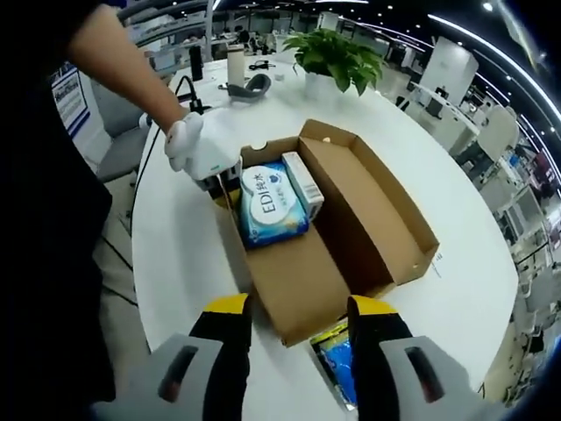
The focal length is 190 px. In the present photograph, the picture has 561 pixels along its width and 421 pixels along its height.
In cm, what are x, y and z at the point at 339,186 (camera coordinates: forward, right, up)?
(27.0, 6.7, 4.2)

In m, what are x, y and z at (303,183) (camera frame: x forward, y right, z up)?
(0.294, 0.014, 0.049)

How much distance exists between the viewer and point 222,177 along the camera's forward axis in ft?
0.87

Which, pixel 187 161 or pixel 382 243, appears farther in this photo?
pixel 382 243

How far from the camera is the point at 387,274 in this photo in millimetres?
207

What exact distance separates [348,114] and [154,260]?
2.405ft

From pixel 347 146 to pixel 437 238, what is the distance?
1.055 ft

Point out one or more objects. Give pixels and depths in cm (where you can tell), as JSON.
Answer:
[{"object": "cardboard shoe box", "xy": [294, 285], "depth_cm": 26.9}, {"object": "table", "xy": [175, 254], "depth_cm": 26.4}, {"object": "potted plant", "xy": [337, 57]}, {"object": "wipes pack", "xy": [272, 204], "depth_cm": 27.0}, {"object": "blue packet", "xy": [337, 360], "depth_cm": 17.1}]

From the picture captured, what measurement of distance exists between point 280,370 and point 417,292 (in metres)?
0.28

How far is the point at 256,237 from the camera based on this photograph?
0.26 meters

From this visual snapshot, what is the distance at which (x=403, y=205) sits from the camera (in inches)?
12.61

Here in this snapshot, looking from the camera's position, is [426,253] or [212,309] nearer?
[212,309]

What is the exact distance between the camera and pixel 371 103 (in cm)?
74.3

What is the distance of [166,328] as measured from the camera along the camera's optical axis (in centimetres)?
19.6

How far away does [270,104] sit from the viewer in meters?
0.57

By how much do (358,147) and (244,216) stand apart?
0.29 meters

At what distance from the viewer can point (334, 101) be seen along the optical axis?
637mm

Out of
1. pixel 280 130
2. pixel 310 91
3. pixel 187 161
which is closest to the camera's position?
pixel 187 161
